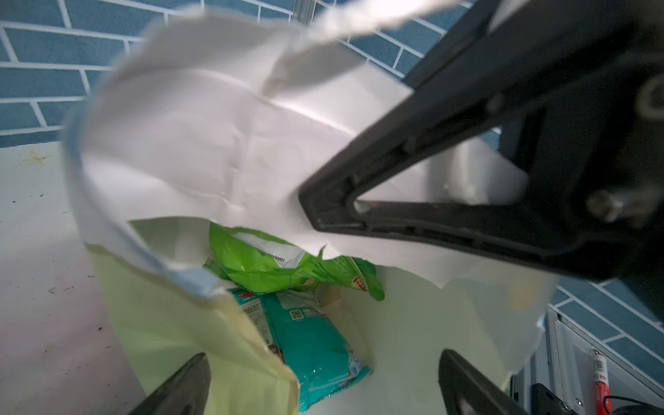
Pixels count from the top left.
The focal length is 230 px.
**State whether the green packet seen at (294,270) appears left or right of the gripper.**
Left.

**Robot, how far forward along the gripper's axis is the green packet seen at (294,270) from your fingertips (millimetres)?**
112 millimetres.

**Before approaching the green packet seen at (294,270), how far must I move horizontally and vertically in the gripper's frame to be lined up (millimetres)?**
24 millimetres to the left, then 41 millimetres down.

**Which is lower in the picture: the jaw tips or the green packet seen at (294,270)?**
The jaw tips.

